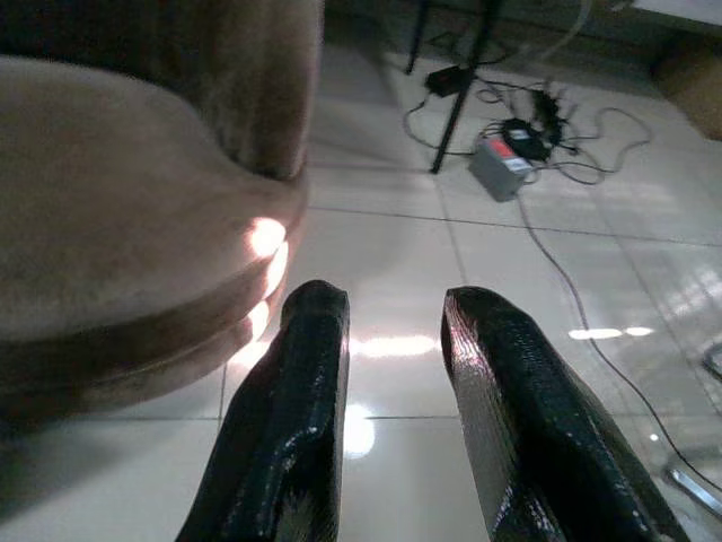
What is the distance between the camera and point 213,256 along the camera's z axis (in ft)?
1.80

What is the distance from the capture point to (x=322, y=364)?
0.216 feet

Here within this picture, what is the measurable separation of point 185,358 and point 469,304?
59.2cm

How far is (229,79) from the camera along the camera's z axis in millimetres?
593

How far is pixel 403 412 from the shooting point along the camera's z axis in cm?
86.1

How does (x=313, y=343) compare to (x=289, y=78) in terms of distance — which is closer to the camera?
(x=313, y=343)

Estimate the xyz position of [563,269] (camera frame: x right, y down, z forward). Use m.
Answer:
(0.518, 0.007, 1.169)

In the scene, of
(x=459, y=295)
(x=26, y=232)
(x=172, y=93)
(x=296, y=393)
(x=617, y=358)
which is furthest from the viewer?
(x=617, y=358)

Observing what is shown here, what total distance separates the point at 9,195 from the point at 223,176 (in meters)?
0.24

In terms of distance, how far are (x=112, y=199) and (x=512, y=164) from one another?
1007 millimetres

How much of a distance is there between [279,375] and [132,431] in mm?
868

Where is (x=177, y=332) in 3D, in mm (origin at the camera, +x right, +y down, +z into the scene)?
(-219, 78, 540)

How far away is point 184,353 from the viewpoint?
0.59 m

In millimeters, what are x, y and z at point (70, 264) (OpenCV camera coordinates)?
(-312, -2, 484)

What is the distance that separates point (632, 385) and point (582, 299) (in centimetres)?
22.4

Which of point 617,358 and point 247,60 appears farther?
point 617,358

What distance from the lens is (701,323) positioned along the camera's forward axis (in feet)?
3.78

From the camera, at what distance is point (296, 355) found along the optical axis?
68 mm

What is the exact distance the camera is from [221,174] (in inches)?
24.81

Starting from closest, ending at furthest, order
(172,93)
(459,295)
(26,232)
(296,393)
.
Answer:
(296,393), (459,295), (26,232), (172,93)

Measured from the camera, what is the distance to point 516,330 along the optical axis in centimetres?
7.3

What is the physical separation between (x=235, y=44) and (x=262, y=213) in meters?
0.21

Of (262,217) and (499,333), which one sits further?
(262,217)
